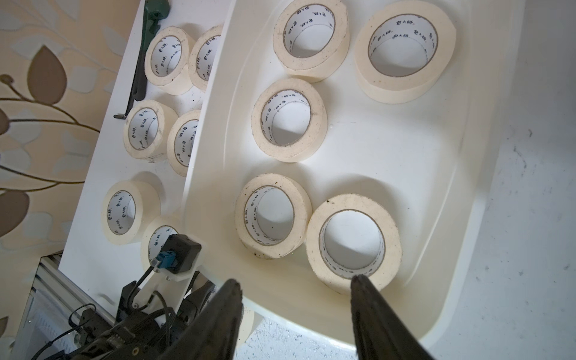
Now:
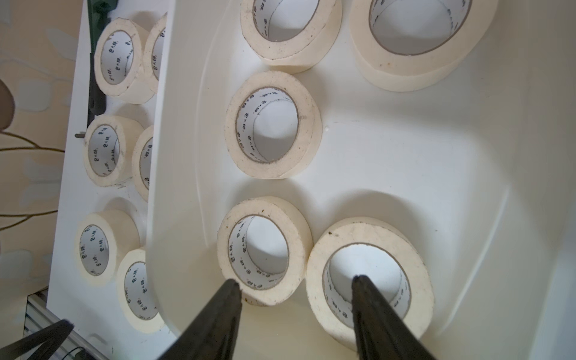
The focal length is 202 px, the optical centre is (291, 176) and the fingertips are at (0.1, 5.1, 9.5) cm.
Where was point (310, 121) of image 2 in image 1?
[320, 117]
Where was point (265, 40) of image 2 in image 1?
[291, 55]
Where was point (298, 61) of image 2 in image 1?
[314, 73]
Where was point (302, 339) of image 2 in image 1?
[299, 285]
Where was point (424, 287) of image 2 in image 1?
[395, 243]
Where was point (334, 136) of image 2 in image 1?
[336, 132]
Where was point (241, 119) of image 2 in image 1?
[265, 112]
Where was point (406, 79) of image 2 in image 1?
[392, 93]
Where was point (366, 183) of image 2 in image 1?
[358, 168]
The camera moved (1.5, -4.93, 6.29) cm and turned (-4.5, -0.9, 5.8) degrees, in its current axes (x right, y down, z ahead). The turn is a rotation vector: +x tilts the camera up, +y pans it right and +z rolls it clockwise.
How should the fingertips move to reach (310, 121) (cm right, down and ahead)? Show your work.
In image 1: (320, 117)
Lens distortion: small, but non-square pixels can throw off triangulation
Estimated depth ≈ 20.9 cm
Right of the camera ≈ 2.0 cm
Down from the camera ≈ -5.3 cm
From the fingertips = (right, down, depth) - fingertips = (2.0, -5.3, 20.9) - (0.1, 5.1, 9.5) = (1.9, -10.4, 11.4) cm
Is that point where the fingertips would close? no
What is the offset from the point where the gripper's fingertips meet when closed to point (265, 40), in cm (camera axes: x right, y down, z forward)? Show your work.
In image 1: (291, 55)
Lens distortion: small
With the camera's turn undone = (291, 55) rotated by (4.5, 0.9, -5.8) degrees = (281, 33)
Parallax in x = 281 - 265 = 16 px
Pixels from centre = 281 - 291 = -10 px
Depth = (focal length · move right - pixels from centre · move ahead) / parallax = (202 · 1.5 - (-10) · 6.29) / 16 = (303 - (-62.9)) / 16 = 365.9 / 16 = 22.9 cm
Right of the camera ≈ -2.9 cm
Down from the camera ≈ -14.4 cm
From the fingertips = (right, down, depth) - fingertips = (-2.9, -14.4, 22.9) - (0.1, 5.1, 9.5) = (-3.0, -19.5, 13.4) cm
Is that point where the fingertips would close? no
